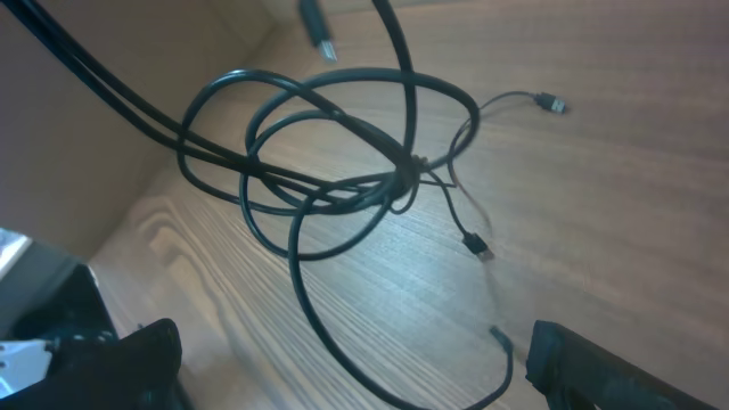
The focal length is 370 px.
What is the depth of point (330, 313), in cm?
44.1
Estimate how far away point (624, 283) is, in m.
0.304
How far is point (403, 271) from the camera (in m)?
0.419
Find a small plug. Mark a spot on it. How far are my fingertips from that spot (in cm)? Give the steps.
Where the fingertips would meet: at (359, 339), depth ≈ 9.5 cm
Small plug: at (548, 101), depth ≈ 42.5 cm
Forward = object depth − fingertip depth = 42.5 − 9.5 = 33.0 cm
Right of the fingertips ≈ 21.8 cm
Down from the fingertips ≈ -15.3 cm
Straight-line distance = √(forward² + right² + down²) = √(33.0² + 21.8² + (-15.3)²) = 42.4 cm
